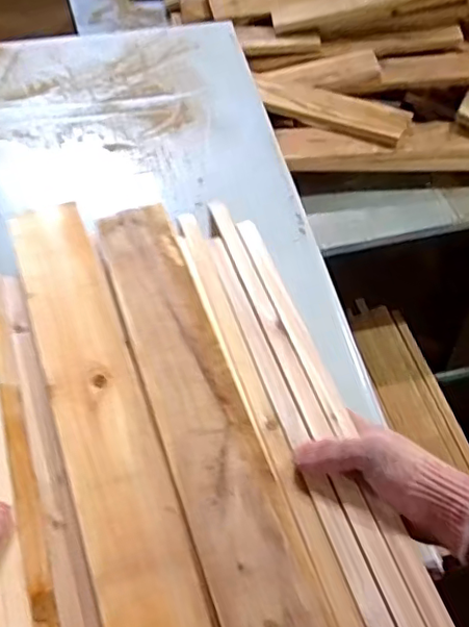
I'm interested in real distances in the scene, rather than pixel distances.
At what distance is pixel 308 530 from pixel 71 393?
233 millimetres

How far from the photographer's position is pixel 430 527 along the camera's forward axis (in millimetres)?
467

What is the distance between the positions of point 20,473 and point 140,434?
4.26 inches

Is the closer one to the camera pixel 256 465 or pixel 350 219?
pixel 256 465

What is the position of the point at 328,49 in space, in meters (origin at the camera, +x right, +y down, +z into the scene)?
(0.188, -0.543, 1.283)

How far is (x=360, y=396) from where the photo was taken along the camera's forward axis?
0.668m

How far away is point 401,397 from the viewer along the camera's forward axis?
3.665 ft

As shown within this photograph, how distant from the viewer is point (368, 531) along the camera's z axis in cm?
47.0

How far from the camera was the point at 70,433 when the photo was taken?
0.491 metres

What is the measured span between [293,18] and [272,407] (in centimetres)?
106.4

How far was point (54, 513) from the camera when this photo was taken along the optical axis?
1.539 feet

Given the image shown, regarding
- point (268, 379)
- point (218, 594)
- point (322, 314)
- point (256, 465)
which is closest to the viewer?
point (218, 594)

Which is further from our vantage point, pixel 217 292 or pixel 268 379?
pixel 217 292

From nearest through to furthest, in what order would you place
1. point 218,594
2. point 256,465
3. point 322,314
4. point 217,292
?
point 218,594
point 256,465
point 217,292
point 322,314

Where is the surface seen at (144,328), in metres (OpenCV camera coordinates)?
(-0.088, 0.015, 0.562)

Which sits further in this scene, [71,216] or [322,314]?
[322,314]

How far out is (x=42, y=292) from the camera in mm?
569

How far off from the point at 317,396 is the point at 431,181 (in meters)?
0.801

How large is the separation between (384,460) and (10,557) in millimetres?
300

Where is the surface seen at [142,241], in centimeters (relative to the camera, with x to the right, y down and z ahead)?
(-9.7, -7.5, 61.9)

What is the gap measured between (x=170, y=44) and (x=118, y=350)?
65.5 cm

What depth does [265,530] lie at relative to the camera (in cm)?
45.9

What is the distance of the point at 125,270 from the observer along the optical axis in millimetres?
598
